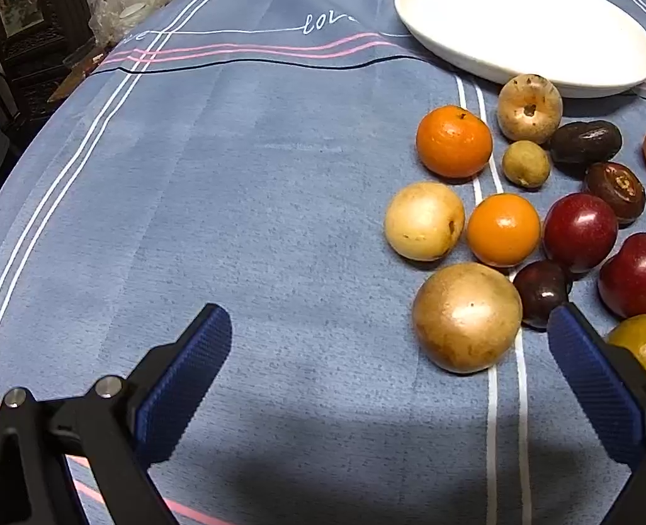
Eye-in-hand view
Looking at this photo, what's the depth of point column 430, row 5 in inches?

12.1 inches

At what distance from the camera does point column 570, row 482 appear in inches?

4.6 inches

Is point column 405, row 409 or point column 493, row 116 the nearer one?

point column 405, row 409

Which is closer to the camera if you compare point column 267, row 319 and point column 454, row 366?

point column 454, row 366

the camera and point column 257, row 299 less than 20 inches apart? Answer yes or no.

yes

